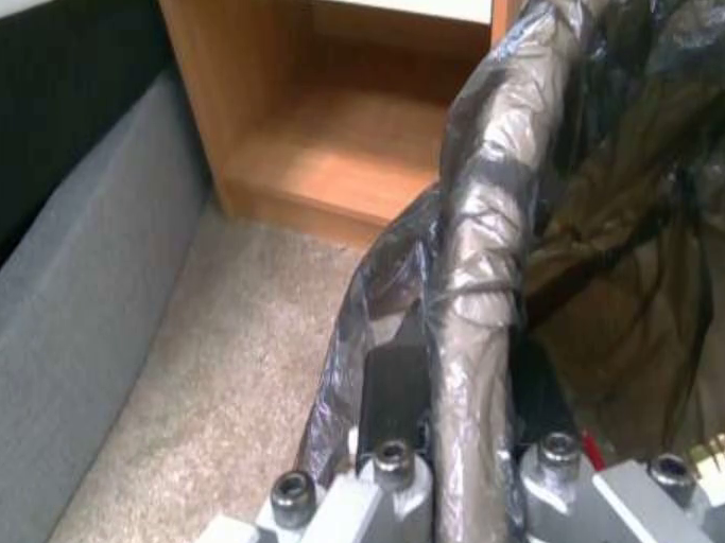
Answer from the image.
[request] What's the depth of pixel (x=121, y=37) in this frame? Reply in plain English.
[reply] Pixel (x=121, y=37) appears at a camera distance of 59 cm.
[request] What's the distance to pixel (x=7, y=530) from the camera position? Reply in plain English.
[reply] Pixel (x=7, y=530) has a depth from the camera of 53 cm.
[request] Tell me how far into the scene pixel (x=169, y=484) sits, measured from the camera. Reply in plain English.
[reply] The distance between the lens and pixel (x=169, y=484) is 60 cm.
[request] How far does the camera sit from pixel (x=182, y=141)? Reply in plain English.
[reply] Pixel (x=182, y=141) is at a depth of 70 cm.
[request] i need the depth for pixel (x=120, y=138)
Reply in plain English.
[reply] The scene depth at pixel (x=120, y=138) is 60 cm.
